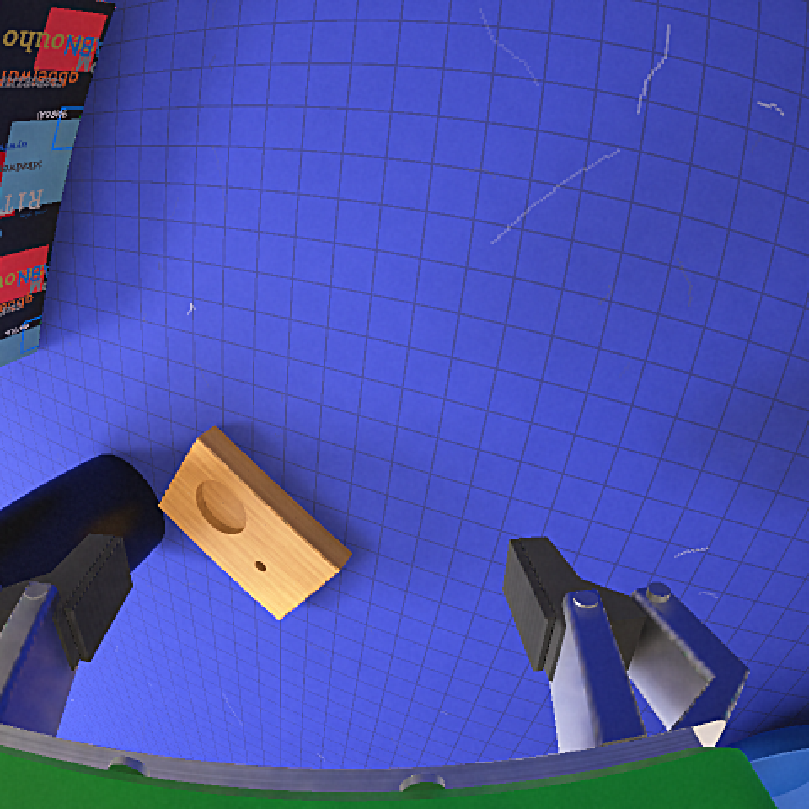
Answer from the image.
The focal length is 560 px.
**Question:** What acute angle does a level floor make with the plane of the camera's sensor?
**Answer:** 30°

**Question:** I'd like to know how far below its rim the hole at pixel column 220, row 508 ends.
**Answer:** 0.4 centimeters

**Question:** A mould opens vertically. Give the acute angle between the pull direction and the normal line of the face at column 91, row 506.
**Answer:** 87°

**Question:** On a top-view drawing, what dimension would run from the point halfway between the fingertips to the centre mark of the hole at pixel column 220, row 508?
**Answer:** 6.1 centimeters

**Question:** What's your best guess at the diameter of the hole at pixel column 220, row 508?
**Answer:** 2.1 centimeters

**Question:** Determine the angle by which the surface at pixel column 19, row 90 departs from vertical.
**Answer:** 0°

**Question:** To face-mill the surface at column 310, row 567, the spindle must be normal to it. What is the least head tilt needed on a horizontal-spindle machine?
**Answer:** 90°

